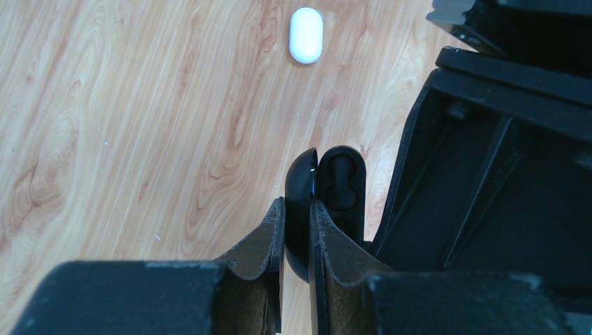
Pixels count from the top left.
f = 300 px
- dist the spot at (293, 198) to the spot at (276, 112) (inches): 9.9
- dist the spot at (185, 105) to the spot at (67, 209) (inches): 7.0
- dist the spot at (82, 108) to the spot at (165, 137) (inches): 3.9
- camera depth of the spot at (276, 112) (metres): 0.373
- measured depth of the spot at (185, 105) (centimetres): 36.2
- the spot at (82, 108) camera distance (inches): 13.8
